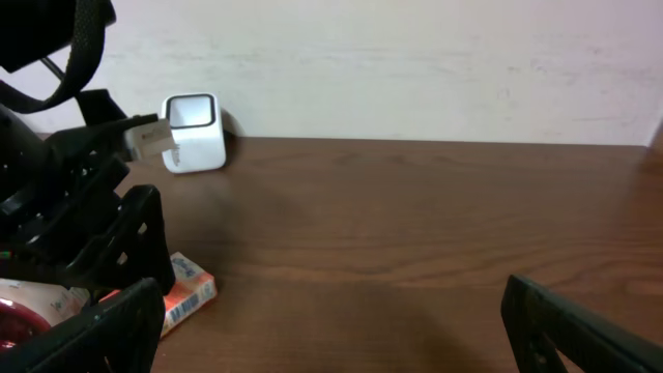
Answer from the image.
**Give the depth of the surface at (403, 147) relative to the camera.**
0.575 m

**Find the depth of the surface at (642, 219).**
0.402 m

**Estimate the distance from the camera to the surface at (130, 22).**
0.528 m

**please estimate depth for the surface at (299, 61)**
0.543 m

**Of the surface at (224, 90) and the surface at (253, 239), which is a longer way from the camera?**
the surface at (224, 90)

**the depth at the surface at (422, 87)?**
0.552 m

